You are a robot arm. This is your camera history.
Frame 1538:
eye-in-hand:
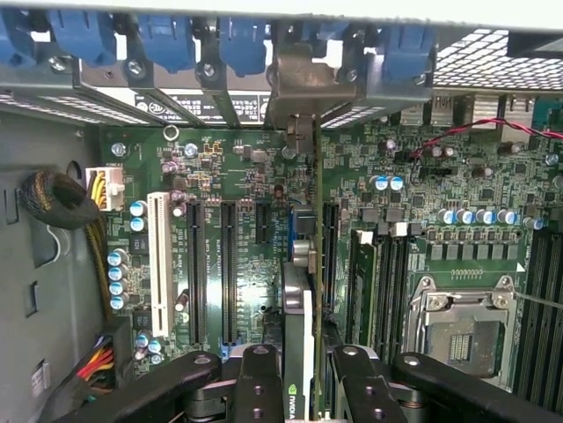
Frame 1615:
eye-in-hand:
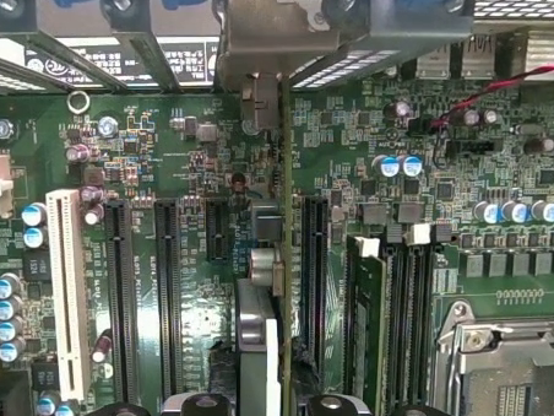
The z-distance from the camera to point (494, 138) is 8 in.
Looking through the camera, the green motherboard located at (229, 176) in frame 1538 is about 8 in away.
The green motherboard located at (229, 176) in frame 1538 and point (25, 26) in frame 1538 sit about 5 in from each other.
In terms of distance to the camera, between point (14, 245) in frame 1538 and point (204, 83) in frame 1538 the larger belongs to point (14, 245) in frame 1538.
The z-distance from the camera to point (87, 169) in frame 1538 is 7 in.
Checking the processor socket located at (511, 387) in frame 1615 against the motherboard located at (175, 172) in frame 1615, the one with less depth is the motherboard.
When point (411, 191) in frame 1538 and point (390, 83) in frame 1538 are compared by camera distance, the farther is point (411, 191) in frame 1538.
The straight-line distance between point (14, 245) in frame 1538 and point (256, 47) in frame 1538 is 5 in.
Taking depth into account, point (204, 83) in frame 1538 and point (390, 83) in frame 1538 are 2 in apart.
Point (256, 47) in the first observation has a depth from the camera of 3 in.
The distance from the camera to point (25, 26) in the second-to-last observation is 3 in.
